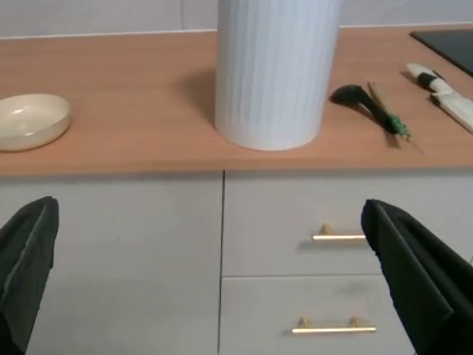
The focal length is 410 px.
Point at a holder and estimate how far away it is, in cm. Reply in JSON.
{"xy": [277, 70], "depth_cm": 42.3}
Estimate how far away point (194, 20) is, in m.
0.89
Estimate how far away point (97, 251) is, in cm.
59.5
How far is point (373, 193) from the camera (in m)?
0.52
